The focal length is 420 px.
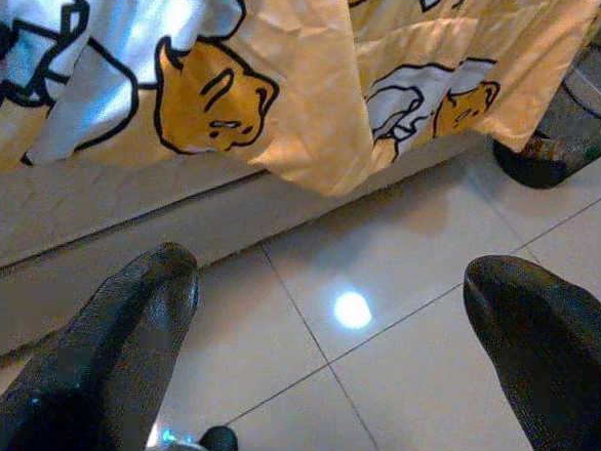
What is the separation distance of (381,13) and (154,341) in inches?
16.42

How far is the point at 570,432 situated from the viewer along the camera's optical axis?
0.221 feet

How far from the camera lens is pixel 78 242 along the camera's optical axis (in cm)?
48.1

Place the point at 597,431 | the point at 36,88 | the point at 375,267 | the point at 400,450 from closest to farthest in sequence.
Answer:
the point at 597,431 < the point at 36,88 < the point at 400,450 < the point at 375,267

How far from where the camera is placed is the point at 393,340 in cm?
75.7

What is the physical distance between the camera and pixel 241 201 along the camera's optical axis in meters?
0.59

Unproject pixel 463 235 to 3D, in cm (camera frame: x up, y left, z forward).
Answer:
(-2.1, -34.2, 87.1)

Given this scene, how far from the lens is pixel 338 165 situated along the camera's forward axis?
47.4 cm

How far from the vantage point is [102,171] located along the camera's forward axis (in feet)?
1.33

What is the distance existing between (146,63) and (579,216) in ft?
3.23

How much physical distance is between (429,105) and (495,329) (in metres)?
0.54

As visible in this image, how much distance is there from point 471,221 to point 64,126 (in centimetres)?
79.9

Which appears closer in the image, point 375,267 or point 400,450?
point 400,450

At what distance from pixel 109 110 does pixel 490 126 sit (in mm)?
653

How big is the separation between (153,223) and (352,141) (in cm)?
26.7

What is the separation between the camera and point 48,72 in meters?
0.27

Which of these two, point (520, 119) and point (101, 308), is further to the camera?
point (520, 119)

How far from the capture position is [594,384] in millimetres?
62

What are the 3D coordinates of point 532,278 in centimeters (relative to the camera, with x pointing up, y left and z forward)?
(-1.0, -4.5, 8.1)

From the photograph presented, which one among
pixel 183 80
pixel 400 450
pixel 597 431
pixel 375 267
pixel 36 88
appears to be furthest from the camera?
pixel 375 267

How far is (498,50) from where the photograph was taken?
1.952ft

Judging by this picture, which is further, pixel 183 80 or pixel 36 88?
pixel 183 80

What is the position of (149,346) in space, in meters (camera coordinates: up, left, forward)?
(-0.021, 0.027, 0.073)
